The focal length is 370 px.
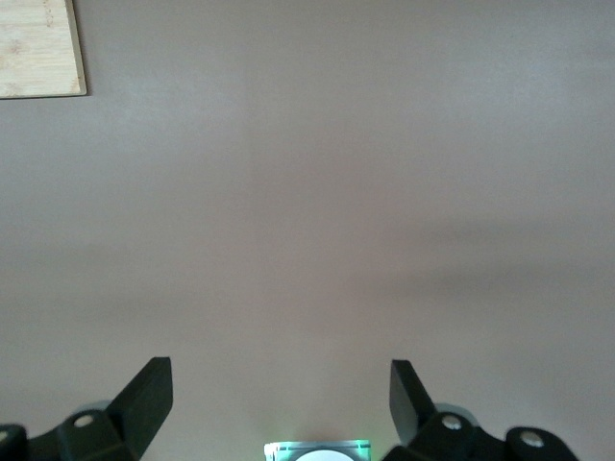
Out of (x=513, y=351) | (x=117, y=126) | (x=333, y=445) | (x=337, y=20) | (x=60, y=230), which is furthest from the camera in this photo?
(x=333, y=445)

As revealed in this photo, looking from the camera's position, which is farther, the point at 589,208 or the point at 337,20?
the point at 589,208

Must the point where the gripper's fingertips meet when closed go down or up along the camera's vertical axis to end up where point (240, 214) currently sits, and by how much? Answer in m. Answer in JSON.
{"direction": "up", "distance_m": 0.087}

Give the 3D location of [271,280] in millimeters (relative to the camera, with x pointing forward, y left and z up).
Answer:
(601, 62, -79)

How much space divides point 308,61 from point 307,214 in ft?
0.723

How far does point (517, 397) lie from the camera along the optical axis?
64.7 centimetres

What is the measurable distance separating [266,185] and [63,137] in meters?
0.312

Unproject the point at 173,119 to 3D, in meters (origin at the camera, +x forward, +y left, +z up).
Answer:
(0.545, 0.201, 0.166)

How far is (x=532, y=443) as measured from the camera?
93mm

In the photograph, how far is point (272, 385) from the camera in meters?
0.646

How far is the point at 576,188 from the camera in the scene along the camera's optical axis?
56.2 cm

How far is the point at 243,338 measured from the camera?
2.051 feet

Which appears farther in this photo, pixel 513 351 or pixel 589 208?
pixel 513 351

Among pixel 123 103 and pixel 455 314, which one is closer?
pixel 123 103

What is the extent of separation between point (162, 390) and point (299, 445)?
0.628 meters

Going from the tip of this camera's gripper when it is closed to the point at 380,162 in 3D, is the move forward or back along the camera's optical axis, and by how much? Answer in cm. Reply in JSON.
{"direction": "forward", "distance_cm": 39.3}

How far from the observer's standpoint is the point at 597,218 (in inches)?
22.53

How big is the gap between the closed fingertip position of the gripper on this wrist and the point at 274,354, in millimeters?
494

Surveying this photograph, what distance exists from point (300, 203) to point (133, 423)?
1.538 ft

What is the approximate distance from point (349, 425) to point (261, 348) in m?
0.218

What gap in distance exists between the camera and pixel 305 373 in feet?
2.099

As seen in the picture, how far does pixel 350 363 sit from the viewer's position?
0.635m

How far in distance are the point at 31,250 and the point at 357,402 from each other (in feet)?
1.975

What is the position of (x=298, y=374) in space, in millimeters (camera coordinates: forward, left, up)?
(640, 20, -245)

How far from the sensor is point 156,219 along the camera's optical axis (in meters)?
0.579

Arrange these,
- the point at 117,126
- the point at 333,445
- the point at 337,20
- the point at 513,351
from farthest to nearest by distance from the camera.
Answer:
1. the point at 333,445
2. the point at 513,351
3. the point at 117,126
4. the point at 337,20

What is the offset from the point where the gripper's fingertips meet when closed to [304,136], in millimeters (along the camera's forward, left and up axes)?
(385, -2, 200)
